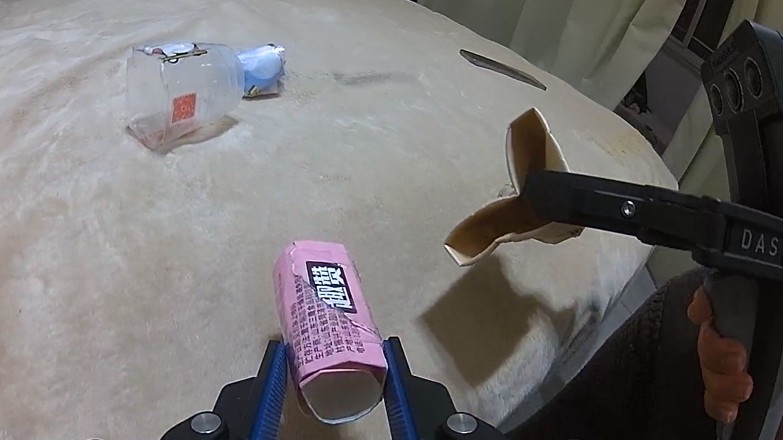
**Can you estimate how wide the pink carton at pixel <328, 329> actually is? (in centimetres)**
Approx. 2.7cm.

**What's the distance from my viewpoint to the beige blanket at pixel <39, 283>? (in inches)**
Approx. 5.8in.

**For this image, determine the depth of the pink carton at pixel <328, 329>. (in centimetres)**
Approx. 11.2cm.

